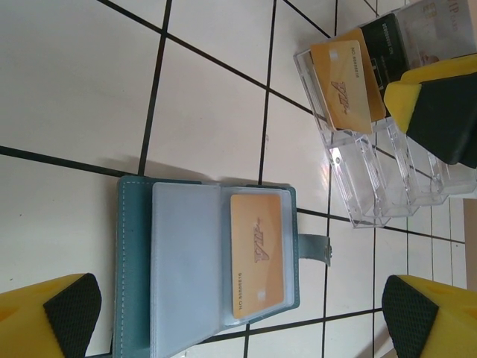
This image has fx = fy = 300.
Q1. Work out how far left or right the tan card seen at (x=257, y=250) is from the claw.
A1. 0.5in right, more or less.

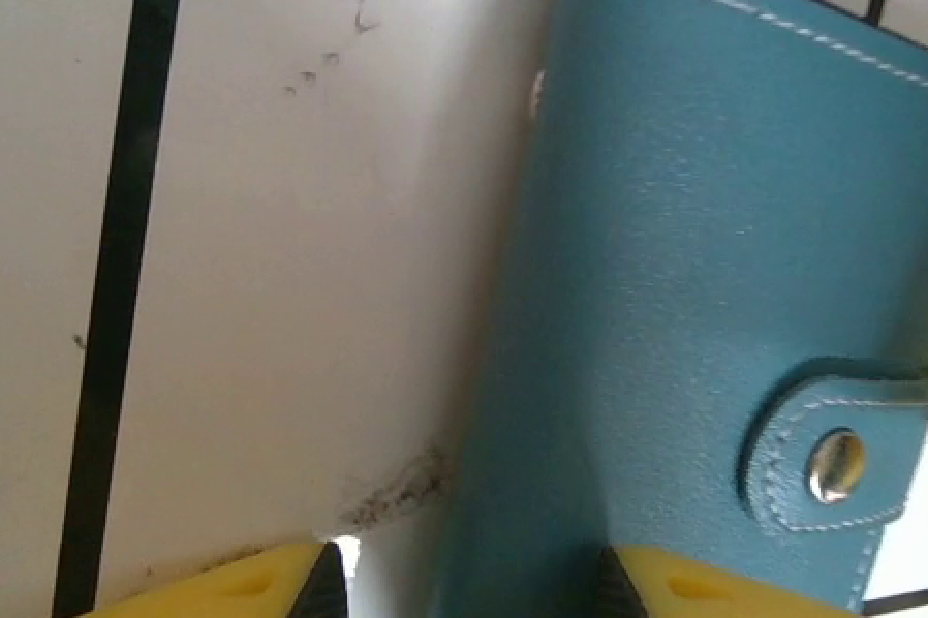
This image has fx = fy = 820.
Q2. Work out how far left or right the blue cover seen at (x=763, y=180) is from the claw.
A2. 1.2in right, more or less.

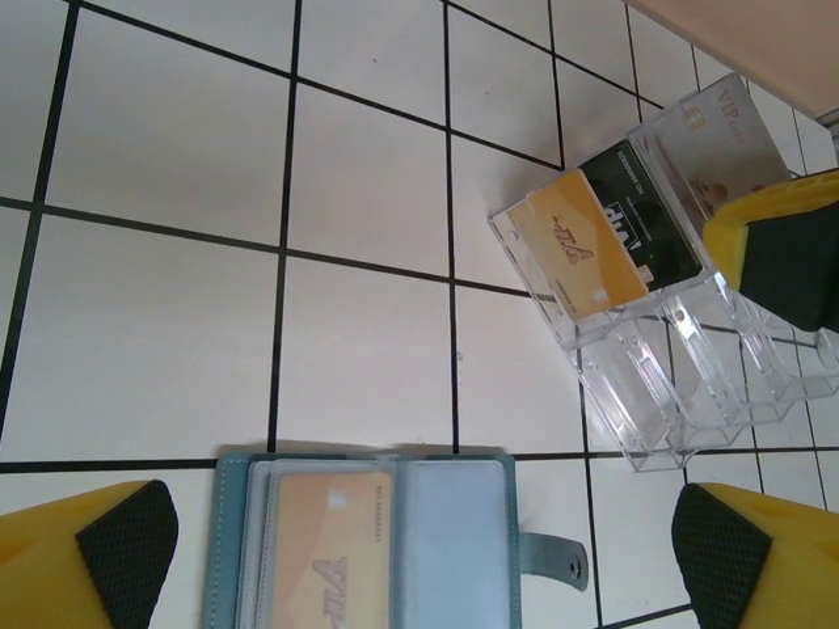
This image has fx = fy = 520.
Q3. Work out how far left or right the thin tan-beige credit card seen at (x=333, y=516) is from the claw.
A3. 1.5in left, more or less.

